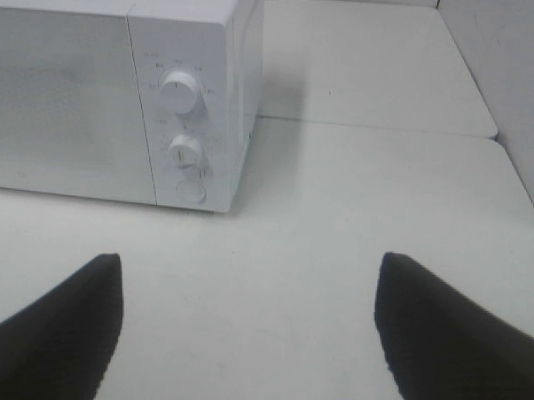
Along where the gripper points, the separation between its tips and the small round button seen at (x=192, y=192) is 39 cm.
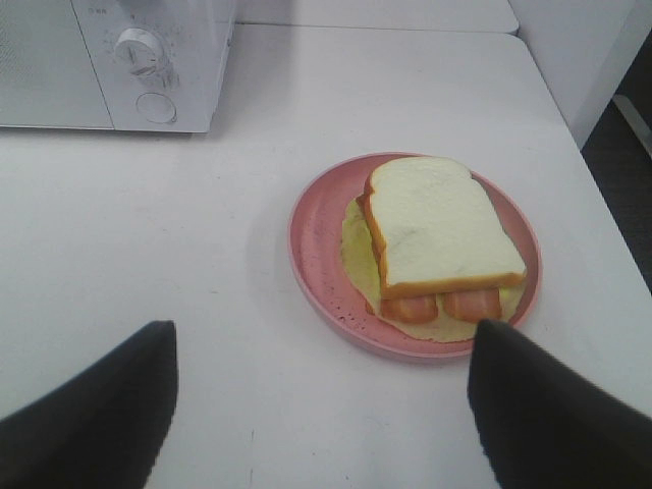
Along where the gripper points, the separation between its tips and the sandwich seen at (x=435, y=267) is 24 cm.
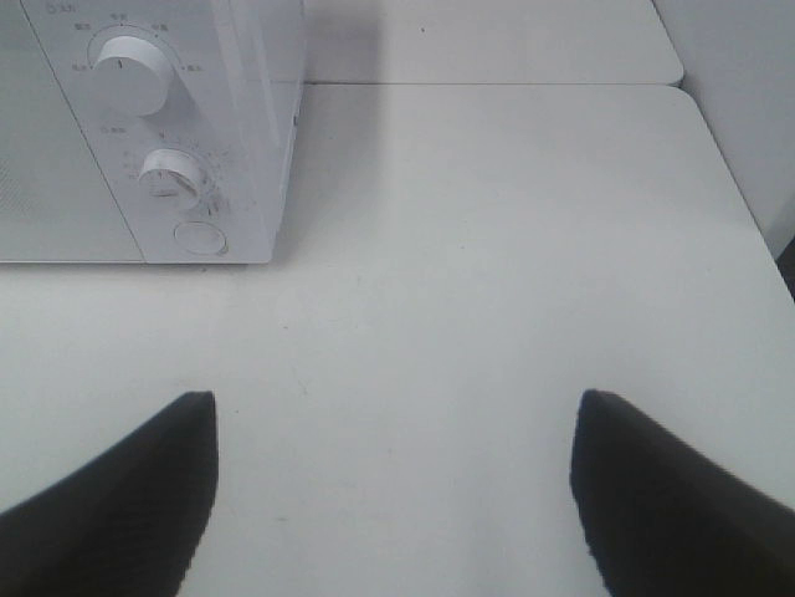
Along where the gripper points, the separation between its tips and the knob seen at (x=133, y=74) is 23 cm.
